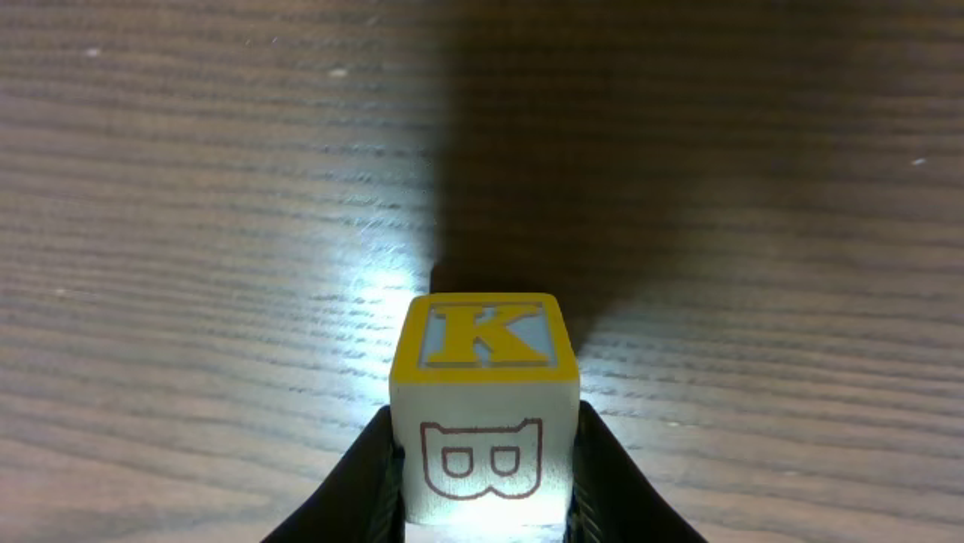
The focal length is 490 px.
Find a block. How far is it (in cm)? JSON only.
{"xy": [484, 379], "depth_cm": 7.3}
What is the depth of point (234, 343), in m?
0.12
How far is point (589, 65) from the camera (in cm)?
8.7
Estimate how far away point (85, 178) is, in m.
0.10
